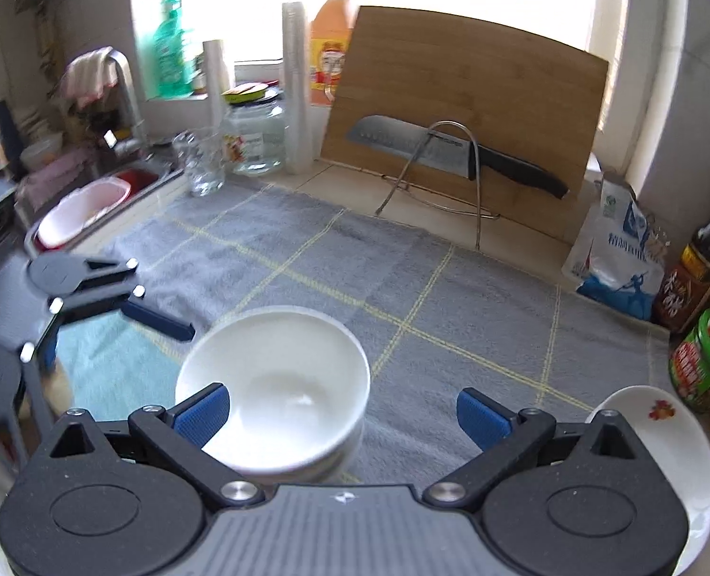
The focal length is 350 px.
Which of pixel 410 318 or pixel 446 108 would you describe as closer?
pixel 410 318

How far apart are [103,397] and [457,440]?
0.318 m

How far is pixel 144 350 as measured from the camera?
302 millimetres

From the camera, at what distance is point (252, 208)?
48.1 cm

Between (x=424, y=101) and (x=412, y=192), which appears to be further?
(x=412, y=192)

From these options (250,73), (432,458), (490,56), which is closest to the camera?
(432,458)

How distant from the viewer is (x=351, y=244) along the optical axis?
421 millimetres

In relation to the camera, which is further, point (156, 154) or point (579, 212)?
point (156, 154)

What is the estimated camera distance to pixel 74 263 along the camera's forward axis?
0.608ft

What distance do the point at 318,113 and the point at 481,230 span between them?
1.078ft

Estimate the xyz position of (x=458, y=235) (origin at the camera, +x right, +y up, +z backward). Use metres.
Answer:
(0.135, 0.069, -0.444)

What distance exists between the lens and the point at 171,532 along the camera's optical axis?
3.9cm

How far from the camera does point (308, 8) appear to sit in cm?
38.2

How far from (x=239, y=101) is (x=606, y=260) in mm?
571

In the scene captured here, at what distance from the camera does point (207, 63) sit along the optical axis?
0.483 m

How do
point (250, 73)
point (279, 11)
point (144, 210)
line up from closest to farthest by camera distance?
1. point (279, 11)
2. point (144, 210)
3. point (250, 73)

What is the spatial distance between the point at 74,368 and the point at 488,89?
569 mm

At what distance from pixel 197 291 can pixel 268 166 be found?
29.8 centimetres

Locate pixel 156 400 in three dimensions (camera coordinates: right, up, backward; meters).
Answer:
(-0.171, -0.097, -0.258)

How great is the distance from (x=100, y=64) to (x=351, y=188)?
2.013 feet

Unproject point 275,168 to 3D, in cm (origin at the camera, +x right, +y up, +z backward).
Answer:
(-13.6, 20.7, -57.2)

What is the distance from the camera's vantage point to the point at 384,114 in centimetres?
42.5

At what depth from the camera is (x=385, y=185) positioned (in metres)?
0.537
